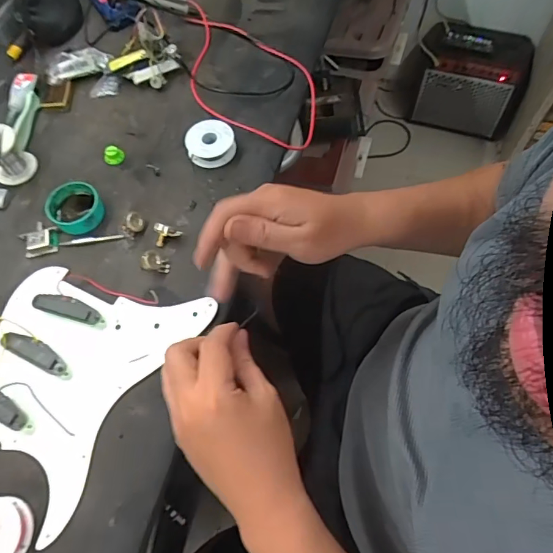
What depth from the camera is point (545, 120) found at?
128.8cm

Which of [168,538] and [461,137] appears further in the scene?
[461,137]

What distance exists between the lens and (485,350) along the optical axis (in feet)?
0.494

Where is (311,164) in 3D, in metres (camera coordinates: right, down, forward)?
(0.082, -0.261, 1.057)

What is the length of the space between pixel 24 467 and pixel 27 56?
23.16 inches

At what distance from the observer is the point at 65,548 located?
0.407m

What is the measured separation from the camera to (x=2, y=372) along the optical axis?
467 mm

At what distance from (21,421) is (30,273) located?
0.180 meters

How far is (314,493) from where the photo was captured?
0.551 m

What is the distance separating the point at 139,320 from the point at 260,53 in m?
0.446

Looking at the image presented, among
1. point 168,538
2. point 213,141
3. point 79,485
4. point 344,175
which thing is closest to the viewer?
point 79,485

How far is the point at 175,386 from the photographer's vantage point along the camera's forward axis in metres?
0.352

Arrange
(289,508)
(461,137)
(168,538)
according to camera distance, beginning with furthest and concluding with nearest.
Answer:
(461,137) → (168,538) → (289,508)

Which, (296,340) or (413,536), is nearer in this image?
(413,536)

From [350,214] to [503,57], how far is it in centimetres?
132.7

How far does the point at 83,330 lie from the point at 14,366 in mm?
75

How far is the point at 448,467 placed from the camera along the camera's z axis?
1.124 ft

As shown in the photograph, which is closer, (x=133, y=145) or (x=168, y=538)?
(x=133, y=145)

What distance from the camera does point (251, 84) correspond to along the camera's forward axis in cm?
65.2

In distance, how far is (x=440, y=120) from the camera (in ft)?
5.149

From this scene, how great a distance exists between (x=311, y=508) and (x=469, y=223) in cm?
31.2

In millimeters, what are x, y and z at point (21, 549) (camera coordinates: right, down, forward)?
(-228, 244, 405)

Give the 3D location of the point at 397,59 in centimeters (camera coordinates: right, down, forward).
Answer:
(37.0, -66.7, 138.9)
